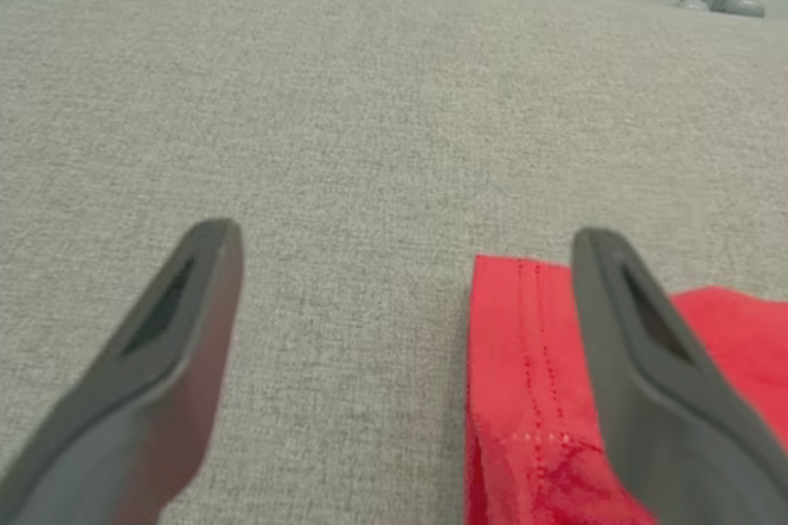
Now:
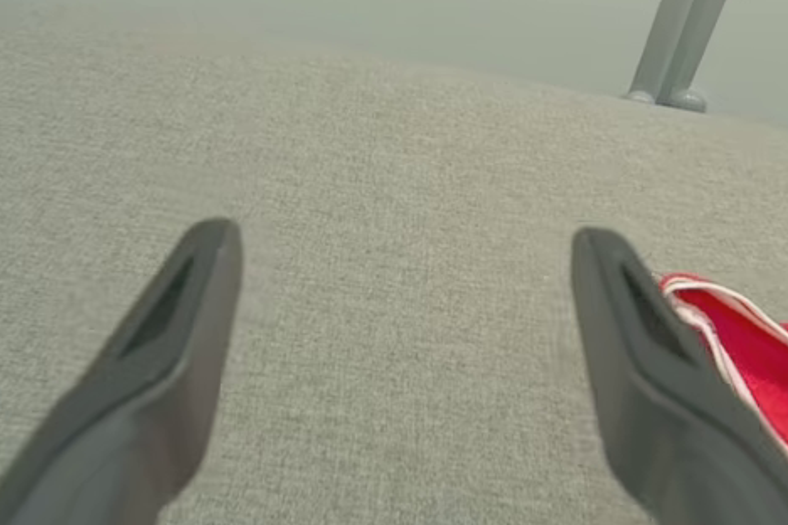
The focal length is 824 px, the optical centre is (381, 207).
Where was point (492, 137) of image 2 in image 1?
[554, 61]
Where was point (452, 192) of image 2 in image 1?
[516, 130]
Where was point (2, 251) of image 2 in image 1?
[8, 230]
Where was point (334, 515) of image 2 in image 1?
out of view
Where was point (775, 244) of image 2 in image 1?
out of view
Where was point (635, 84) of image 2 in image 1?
out of view
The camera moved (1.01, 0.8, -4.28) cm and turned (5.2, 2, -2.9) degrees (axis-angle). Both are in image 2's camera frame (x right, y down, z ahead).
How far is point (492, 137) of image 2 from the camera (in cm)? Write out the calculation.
In image 1: (554, 61)
Lens distortion: small
Corrected for the turn = (554, 61) rotated by (-5.2, -2, 2.9) degrees = (528, 146)
Shift in x = 528 - 492 = 36 px
Pixels from centre = 528 - 381 = 147 px
Depth = (focal length · move right - pixels from centre · move ahead) / shift = (824 · 1.01 - 147 · (-4.28)) / 36 = (832.24 - (-629.16)) / 36 = 1461.4 / 36 = 40.6 cm
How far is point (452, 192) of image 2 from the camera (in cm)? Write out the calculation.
In image 1: (516, 130)
Lens distortion: small
Corrected for the turn = (516, 130) rotated by (-5.2, -2, 2.9) degrees = (488, 211)
Shift in x = 488 - 452 = 36 px
Pixels from centre = 488 - 381 = 107 px
Depth = (focal length · move right - pixels from centre · move ahead) / shift = (824 · 1.01 - 107 · (-4.28)) / 36 = (832.24 - (-457.96)) / 36 = 1290.2 / 36 = 35.8 cm
